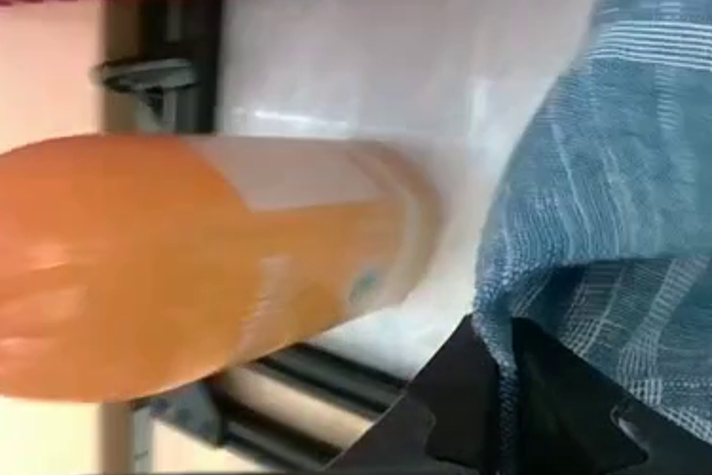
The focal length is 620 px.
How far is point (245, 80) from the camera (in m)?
0.337
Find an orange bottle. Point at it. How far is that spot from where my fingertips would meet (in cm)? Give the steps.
Where the fingertips would meet: at (498, 349), depth ≈ 11.0 cm
Orange bottle: at (152, 265), depth ≈ 16.8 cm
Forward = object depth - fingertip depth = 16.8 - 11.0 = 5.8 cm
Right of the fingertips ≈ -8.9 cm
Down from the fingertips ≈ -1.3 cm
Total distance = sqrt(forward^2 + right^2 + down^2) = sqrt(5.8^2 + (-8.9)^2 + (-1.3)^2) = 10.7 cm
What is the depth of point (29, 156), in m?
0.167
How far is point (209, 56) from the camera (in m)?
0.338
